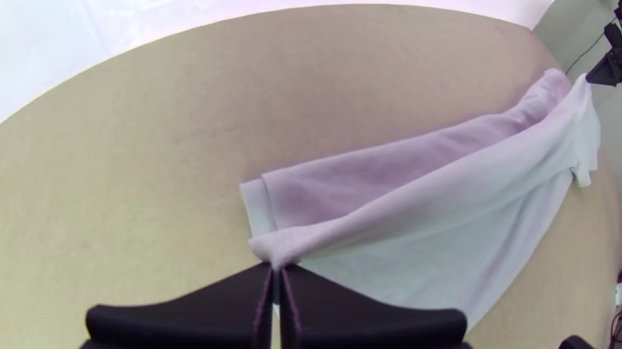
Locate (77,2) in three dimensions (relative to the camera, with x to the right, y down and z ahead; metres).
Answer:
(-0.219, -0.180, 0.155)

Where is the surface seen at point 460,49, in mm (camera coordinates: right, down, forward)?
(223, -184, 330)

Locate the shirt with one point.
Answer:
[424, 215]

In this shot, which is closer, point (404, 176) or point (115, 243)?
point (115, 243)

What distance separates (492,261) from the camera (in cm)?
20.5

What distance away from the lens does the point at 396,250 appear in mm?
191

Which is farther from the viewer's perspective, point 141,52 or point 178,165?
point 141,52

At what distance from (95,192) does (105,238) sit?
1.52 inches

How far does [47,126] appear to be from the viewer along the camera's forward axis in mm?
173

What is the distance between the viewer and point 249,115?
0.701 ft

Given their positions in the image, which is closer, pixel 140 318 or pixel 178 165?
pixel 140 318

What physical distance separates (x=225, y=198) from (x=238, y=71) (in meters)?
0.119

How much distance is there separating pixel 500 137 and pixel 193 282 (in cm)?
32.0

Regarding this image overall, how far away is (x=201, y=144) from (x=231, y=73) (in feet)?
0.249

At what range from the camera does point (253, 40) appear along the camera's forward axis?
25.0cm

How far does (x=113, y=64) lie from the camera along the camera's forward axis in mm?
213

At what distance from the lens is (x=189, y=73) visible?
22.1 cm

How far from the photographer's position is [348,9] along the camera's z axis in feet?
1.001
